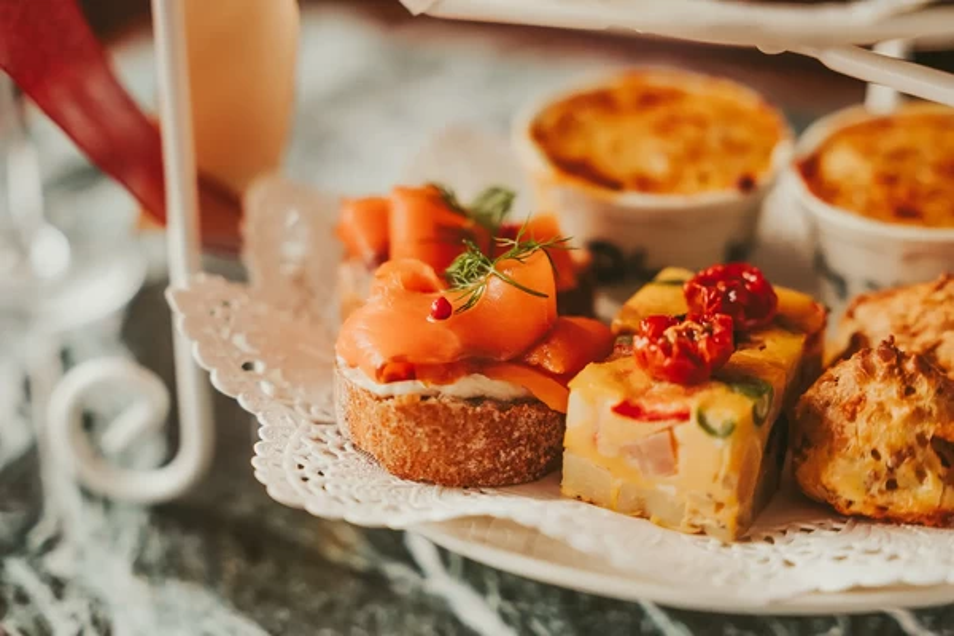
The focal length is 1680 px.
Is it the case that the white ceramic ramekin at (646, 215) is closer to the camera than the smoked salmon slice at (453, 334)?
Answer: No
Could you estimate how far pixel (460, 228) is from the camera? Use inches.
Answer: 15.8 inches
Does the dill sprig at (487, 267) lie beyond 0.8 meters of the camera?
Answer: No
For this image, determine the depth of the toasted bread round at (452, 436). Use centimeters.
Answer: 35.7 centimeters
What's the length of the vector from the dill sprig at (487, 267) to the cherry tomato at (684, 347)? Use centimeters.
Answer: 4.9 centimeters
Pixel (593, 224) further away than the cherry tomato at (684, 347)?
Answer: Yes
